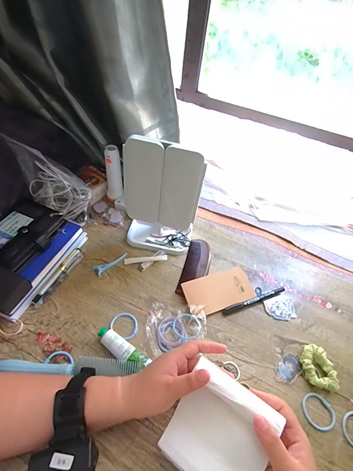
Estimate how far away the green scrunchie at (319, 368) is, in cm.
42.1
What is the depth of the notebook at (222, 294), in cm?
49.0
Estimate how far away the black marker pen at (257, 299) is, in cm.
49.4
